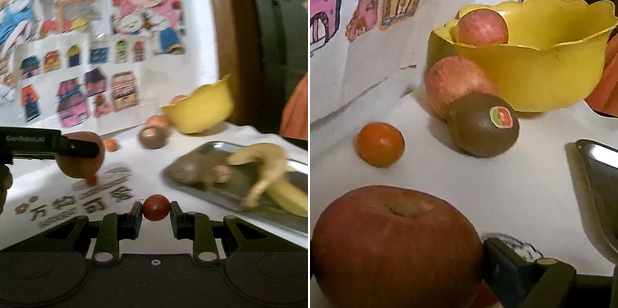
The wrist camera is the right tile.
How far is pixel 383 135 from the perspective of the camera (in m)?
0.253

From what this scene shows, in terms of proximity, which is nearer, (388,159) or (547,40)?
(388,159)

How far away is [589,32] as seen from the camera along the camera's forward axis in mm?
441

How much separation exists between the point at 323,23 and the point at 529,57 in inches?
8.53

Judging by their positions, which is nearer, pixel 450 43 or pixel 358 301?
pixel 358 301

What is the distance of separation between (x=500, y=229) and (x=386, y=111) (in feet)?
0.512

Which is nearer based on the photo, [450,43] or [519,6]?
[450,43]

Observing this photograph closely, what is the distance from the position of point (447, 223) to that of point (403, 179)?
0.129 metres

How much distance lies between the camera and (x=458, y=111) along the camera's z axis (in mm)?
306

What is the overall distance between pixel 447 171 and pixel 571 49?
0.572ft

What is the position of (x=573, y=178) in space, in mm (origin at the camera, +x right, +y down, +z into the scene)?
(107, 23, 354)

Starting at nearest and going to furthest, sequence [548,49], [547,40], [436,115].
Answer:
[548,49] < [436,115] < [547,40]

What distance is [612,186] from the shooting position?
1.210 feet

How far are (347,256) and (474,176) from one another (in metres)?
0.187

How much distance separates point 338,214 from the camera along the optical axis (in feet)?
0.433

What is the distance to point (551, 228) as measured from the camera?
0.895 ft

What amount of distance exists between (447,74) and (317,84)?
15.4 cm

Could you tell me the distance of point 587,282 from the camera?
97mm

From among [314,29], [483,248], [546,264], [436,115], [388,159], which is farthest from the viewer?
[436,115]

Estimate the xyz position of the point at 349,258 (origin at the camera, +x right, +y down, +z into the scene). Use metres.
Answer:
(-0.037, 0.035, 0.117)

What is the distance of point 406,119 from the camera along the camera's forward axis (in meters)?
0.337

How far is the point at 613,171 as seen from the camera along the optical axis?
0.401 metres

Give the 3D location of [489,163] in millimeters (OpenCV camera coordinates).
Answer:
(23, 8, 324)
